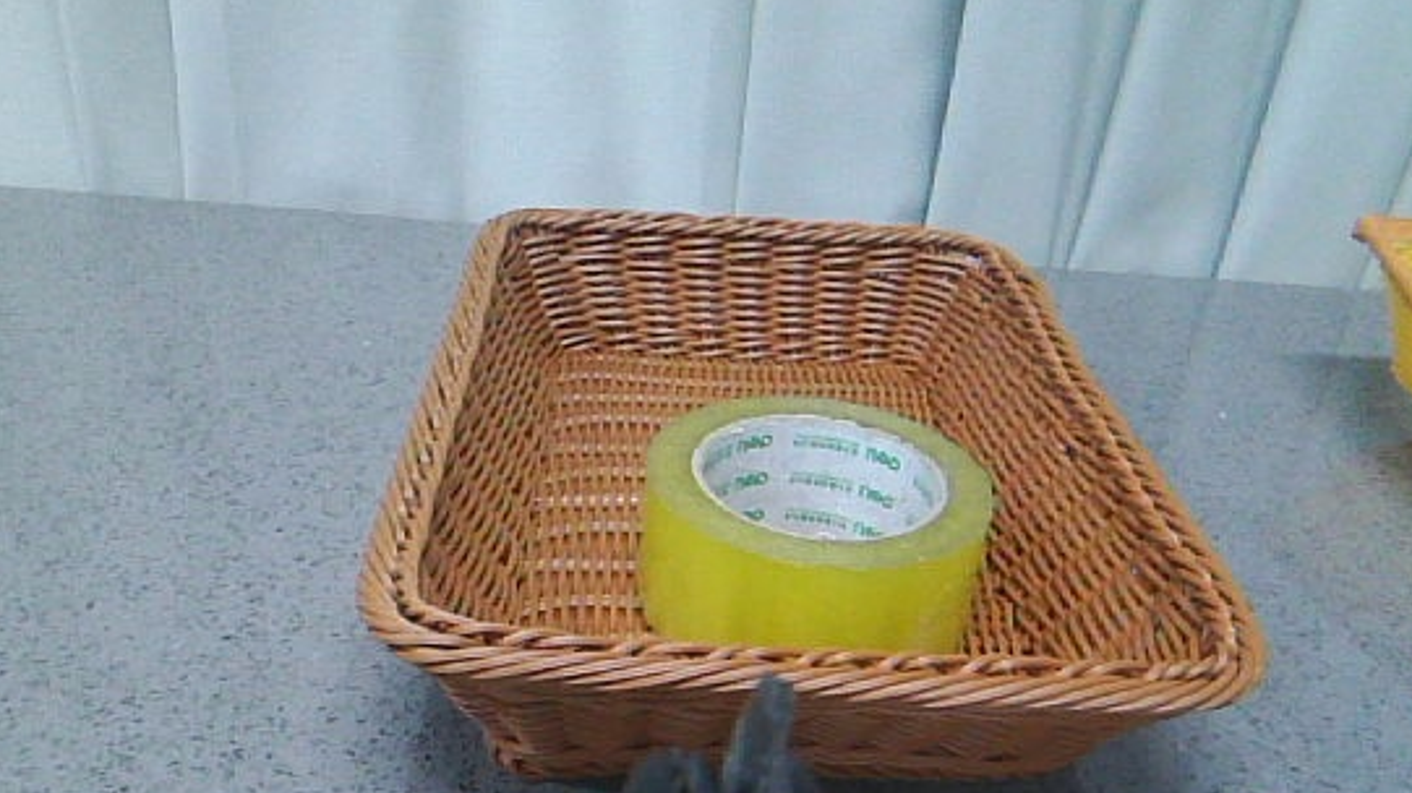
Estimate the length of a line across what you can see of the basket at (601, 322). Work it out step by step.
Real size ≈ 24.3 cm
Edge pixels: (387, 494), (1173, 494)
Size in the image = 1173 - 387 = 786 px
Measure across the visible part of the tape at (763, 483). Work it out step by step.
Real size ≈ 10.3 cm
Edge pixels: (644, 515), (986, 530)
Size in the image = sqrt((986 - 644)^2 + (530 - 515)^2) = 342 px
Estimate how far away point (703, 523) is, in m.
0.37
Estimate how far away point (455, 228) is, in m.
0.75
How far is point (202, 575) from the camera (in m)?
0.44
